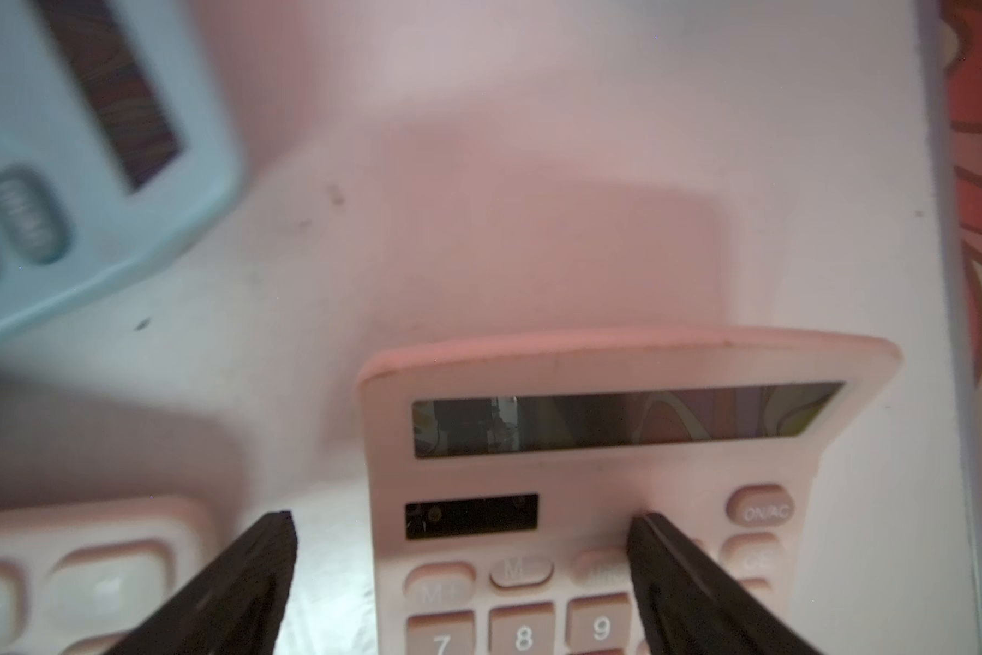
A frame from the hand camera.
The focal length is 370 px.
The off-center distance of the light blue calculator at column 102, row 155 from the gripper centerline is 2.9 inches left.
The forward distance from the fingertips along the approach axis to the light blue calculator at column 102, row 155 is 0.7 inches.
